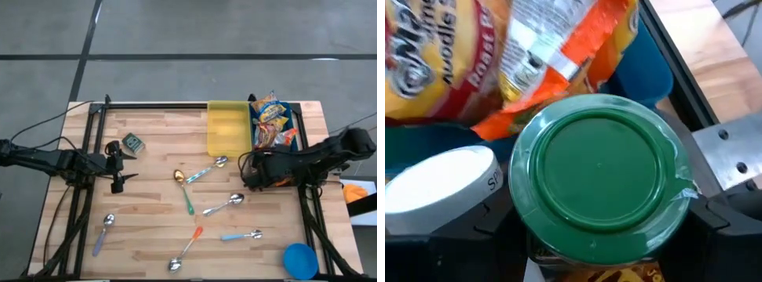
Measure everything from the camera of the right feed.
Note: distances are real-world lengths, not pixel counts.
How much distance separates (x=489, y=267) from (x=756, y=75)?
33.9cm

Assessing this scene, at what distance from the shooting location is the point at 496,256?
61mm

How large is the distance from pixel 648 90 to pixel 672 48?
90 millimetres

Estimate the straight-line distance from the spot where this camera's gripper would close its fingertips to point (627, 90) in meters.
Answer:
0.123

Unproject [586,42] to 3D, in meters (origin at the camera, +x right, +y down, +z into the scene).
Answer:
(0.006, -0.043, 0.112)

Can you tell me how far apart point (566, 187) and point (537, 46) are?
77mm

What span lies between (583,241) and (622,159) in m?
0.021

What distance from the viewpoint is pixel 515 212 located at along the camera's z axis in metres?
0.072

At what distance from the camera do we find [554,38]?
11.2cm

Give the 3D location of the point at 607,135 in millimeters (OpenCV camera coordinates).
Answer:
(9, -2, 66)

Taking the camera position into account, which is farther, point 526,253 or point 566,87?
point 566,87

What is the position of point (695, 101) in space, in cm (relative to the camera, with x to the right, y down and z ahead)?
(10.8, -3.5, 22.9)

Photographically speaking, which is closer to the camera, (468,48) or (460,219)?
(460,219)

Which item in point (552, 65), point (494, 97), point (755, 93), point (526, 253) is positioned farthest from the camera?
point (755, 93)

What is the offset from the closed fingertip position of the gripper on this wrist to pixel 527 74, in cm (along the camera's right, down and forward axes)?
(-2.9, -4.8, 0.6)

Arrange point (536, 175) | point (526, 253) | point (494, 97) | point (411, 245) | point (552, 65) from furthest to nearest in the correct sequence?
point (494, 97) → point (552, 65) → point (526, 253) → point (536, 175) → point (411, 245)

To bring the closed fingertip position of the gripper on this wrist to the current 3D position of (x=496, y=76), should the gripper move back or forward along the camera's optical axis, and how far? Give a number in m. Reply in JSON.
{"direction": "forward", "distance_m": 0.049}

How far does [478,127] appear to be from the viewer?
4.52 inches

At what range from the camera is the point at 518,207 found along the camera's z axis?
61 mm

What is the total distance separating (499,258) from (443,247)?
1.05 inches

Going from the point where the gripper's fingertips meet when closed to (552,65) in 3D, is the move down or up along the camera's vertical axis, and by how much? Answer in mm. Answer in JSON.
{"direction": "up", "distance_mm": 51}

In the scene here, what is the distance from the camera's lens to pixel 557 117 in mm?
69

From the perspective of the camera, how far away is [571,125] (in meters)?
0.068

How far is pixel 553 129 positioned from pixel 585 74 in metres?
0.063

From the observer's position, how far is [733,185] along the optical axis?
201 mm

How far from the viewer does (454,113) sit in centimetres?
14.6

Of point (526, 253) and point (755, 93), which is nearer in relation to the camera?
point (526, 253)
